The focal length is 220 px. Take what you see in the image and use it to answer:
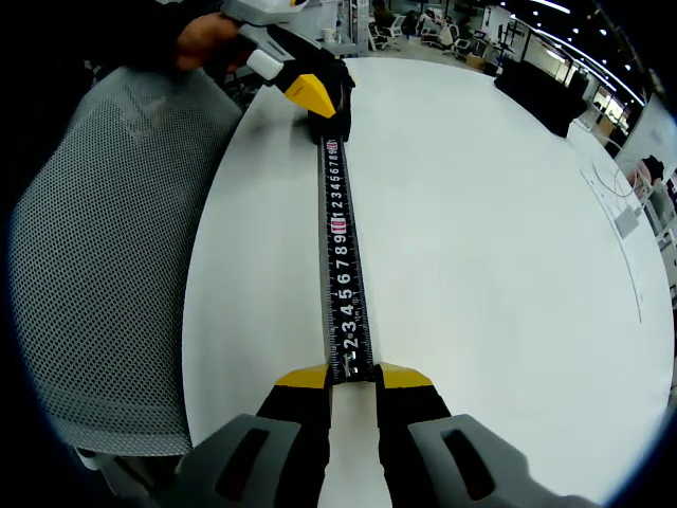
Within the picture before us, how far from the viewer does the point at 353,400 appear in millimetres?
116

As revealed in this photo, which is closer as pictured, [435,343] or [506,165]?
[435,343]

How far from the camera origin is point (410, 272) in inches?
5.93

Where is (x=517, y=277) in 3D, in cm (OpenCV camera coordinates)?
(13.8, 1.4, 14.4)

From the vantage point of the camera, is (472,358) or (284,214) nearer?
(472,358)

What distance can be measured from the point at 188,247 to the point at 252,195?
0.290 feet

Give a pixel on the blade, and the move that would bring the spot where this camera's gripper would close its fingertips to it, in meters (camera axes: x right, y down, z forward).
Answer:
(342, 276), offset (-0.007, -0.051, 0.017)

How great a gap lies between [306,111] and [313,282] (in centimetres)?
24.4

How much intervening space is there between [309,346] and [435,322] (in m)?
0.082

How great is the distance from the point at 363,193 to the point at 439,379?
0.153m

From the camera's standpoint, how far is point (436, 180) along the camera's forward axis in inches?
7.40

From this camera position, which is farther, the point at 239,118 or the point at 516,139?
the point at 239,118

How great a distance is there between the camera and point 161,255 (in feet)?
0.508

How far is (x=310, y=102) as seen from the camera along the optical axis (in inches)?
6.38

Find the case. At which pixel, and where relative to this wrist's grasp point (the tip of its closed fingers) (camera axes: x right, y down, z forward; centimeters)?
(328, 86), offset (-2.2, -22.5, 3.9)

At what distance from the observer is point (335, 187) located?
0.576 feet

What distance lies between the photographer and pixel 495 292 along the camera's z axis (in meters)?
0.140

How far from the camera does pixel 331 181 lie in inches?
7.01

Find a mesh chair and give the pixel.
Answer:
(107, 265)

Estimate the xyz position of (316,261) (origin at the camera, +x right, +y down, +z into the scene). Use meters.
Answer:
(-0.021, 0.001, 0.157)
